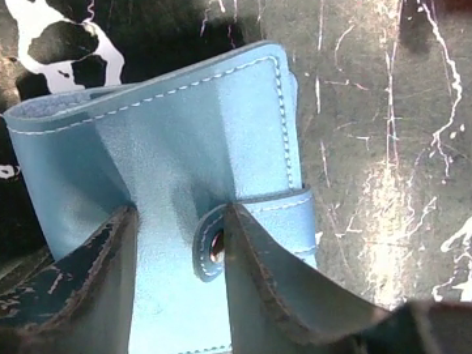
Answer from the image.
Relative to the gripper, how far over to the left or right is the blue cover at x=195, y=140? About 0.2 inches to the right.
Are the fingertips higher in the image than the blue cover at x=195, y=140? No.
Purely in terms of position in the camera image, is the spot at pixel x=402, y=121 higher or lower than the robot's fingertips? In the camera image, the spot at pixel x=402, y=121 appears higher than the robot's fingertips.
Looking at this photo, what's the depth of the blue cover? It's roughly 5.3 inches from the lens.
